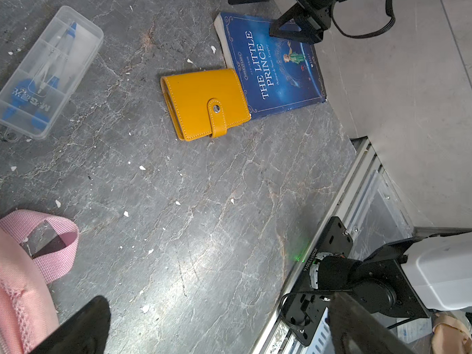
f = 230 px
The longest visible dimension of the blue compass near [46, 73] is 12.6 centimeters.
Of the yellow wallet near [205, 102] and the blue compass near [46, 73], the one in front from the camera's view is the blue compass.
